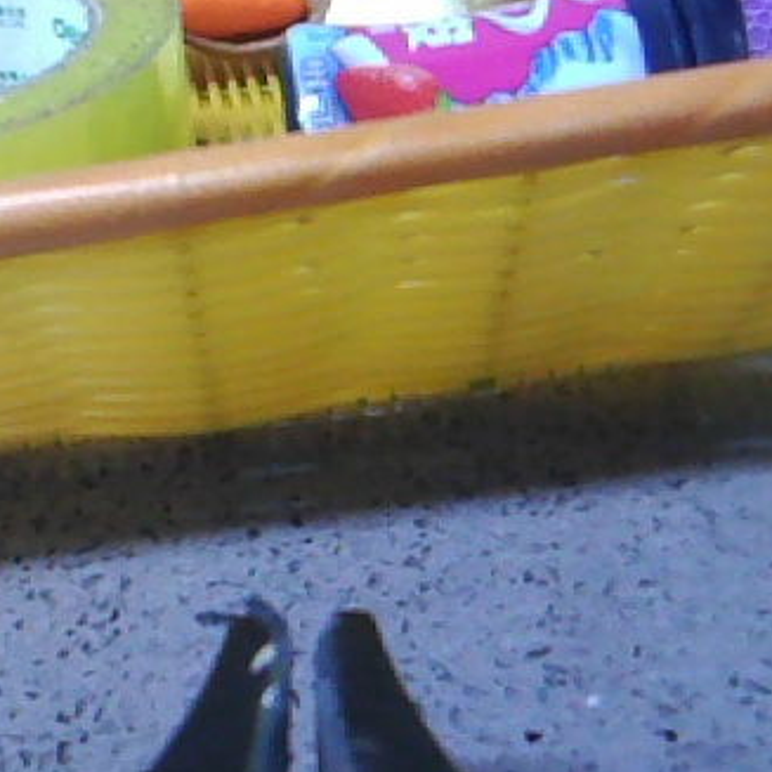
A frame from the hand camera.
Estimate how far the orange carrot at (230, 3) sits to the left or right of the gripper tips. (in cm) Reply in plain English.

Around 1.3 centimetres to the left.

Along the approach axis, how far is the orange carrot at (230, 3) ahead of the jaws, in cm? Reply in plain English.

Around 22.9 centimetres forward.

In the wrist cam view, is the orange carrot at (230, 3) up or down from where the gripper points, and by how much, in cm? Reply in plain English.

Target offset 5.7 centimetres up.

